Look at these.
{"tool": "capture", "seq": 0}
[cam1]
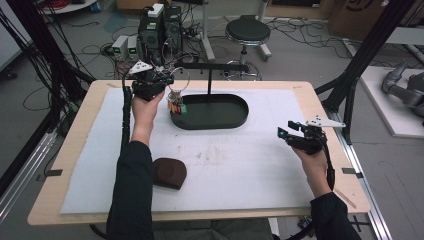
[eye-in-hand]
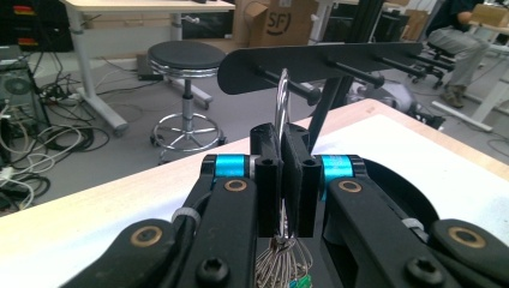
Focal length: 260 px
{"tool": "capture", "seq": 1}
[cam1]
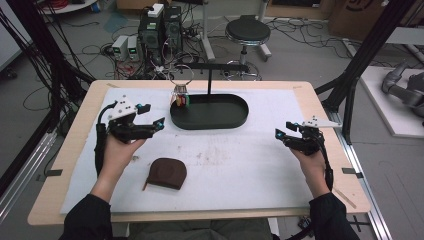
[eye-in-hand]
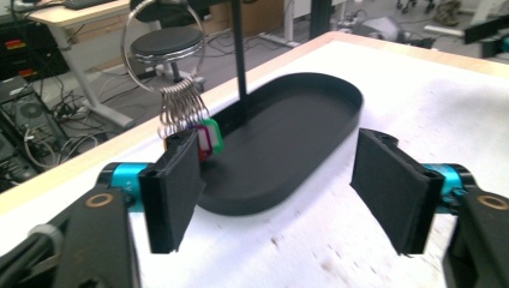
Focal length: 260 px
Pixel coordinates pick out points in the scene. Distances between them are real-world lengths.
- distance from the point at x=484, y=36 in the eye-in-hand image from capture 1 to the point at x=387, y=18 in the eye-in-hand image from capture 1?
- 1.72 meters
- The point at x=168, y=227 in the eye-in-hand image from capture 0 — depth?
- 0.06 meters
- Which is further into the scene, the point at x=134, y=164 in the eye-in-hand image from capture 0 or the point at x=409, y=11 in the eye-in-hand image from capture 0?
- the point at x=409, y=11 in the eye-in-hand image from capture 0
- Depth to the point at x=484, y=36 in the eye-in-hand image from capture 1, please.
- 0.35 meters
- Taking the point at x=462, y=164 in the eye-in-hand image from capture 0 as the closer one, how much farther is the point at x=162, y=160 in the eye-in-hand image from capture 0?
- 0.79 meters
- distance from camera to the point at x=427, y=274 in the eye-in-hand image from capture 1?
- 0.22 meters
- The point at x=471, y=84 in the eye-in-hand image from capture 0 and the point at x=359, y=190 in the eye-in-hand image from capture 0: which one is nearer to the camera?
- the point at x=359, y=190 in the eye-in-hand image from capture 0
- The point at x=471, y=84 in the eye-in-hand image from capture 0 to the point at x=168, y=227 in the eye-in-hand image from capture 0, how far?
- 3.79 meters
